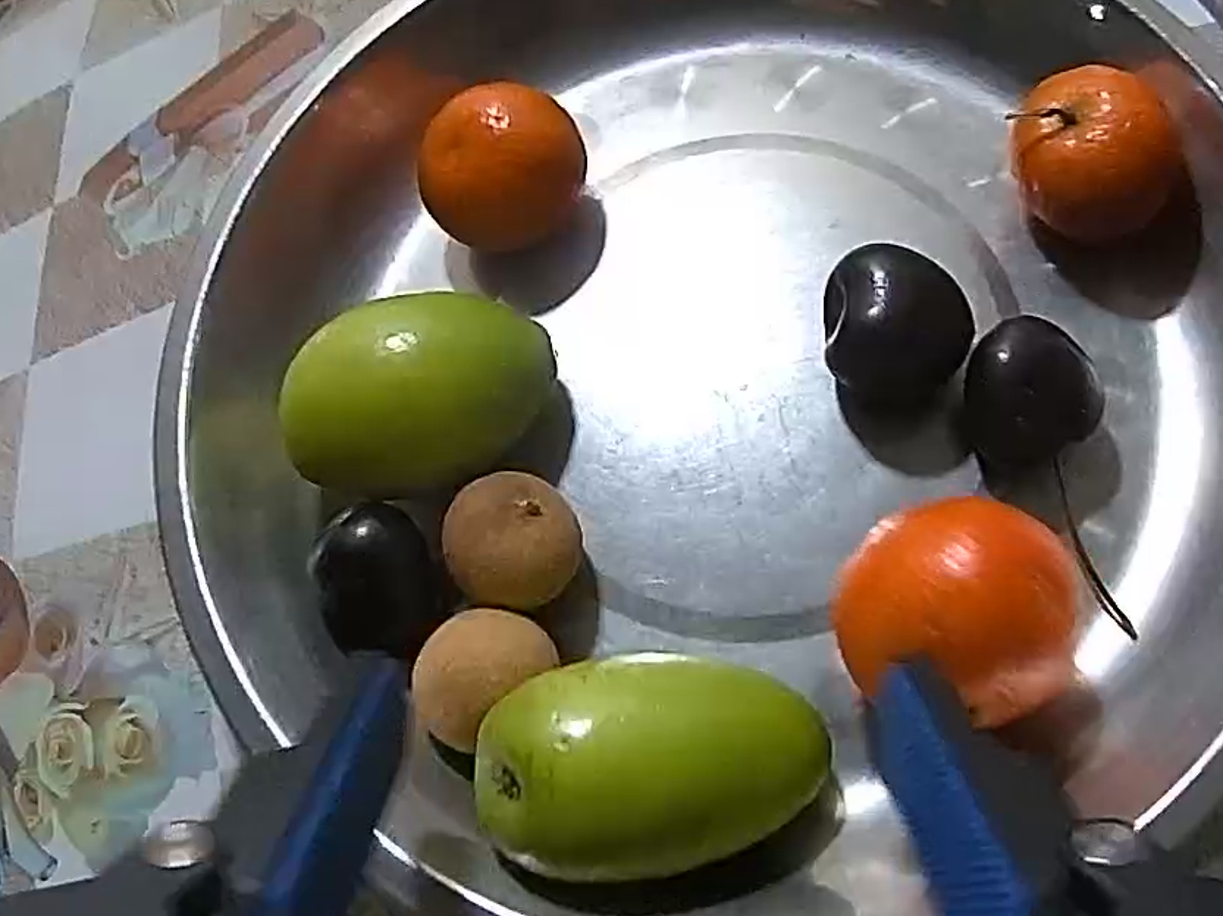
The metal bowl @ (790, 74) has a depth from the camera of 204 millimeters.
The green fruit @ (407, 391) measures 36 millimeters across.
Tip to tip, the green fruit @ (407, 391) measures about 53 millimeters.
